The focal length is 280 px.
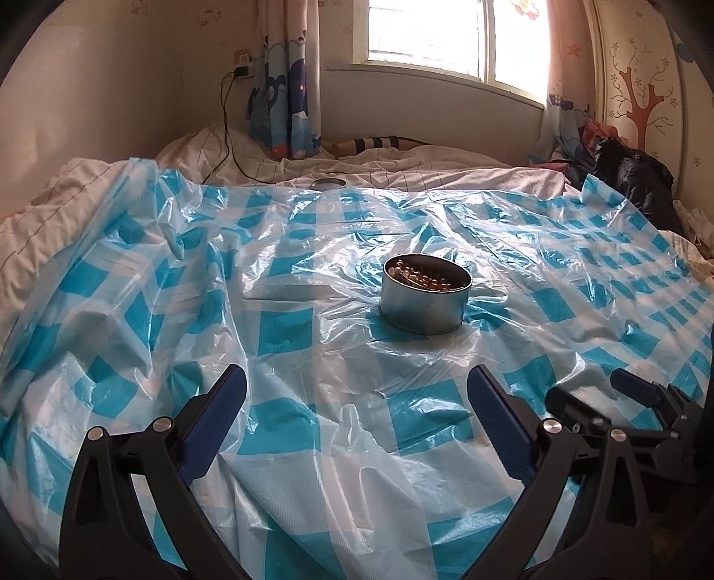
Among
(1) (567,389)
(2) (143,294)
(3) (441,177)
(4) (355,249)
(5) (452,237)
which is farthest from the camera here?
(3) (441,177)

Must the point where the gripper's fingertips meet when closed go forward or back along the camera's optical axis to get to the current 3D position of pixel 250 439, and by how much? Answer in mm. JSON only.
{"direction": "forward", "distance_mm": 29}

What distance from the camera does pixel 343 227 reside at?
488 mm

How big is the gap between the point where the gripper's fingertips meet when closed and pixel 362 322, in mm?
140

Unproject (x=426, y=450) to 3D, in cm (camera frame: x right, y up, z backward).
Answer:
(4.9, -10.9, -16.1)

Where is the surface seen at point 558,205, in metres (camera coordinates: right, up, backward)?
(0.640, 0.266, -0.661)

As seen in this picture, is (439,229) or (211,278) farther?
(439,229)

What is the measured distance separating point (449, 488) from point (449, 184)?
783 mm

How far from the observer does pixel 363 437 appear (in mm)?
171

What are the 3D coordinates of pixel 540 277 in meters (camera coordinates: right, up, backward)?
(0.269, 0.019, -0.333)

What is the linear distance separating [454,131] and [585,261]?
0.940 metres

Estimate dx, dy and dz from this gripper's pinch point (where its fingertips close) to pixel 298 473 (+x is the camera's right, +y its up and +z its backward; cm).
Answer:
(-3.3, -7.2, -0.3)

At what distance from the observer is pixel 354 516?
0.109m

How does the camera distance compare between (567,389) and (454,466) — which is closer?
(454,466)

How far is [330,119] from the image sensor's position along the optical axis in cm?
96.8

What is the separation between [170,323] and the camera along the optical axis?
26.3 cm

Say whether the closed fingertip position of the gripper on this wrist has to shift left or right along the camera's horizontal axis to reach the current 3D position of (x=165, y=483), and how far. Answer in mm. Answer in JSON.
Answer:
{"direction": "left", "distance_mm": 44}

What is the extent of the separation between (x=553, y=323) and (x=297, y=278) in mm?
313

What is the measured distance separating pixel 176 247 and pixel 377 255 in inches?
12.79

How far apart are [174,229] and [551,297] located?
0.592 metres

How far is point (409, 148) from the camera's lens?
1033 millimetres

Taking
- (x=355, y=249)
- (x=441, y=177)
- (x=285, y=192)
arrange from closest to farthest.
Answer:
1. (x=355, y=249)
2. (x=285, y=192)
3. (x=441, y=177)

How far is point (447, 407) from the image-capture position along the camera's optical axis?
0.623 feet

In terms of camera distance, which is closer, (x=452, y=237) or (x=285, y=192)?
(x=452, y=237)

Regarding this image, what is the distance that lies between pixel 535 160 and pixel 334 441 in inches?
60.30

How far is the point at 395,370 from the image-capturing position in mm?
221

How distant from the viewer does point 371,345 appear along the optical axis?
242 mm
